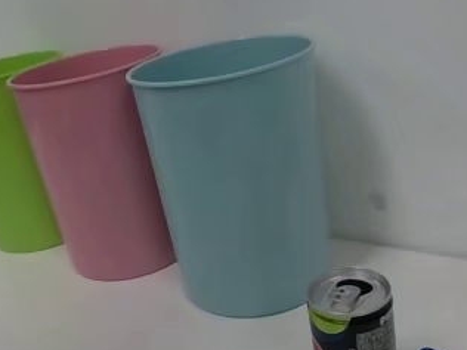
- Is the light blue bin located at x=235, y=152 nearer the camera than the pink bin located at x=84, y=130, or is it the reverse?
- The light blue bin
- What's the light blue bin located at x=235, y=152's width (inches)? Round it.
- 5 in
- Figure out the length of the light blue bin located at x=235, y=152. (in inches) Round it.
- 10 in
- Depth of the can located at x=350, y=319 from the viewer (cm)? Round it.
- 34 cm
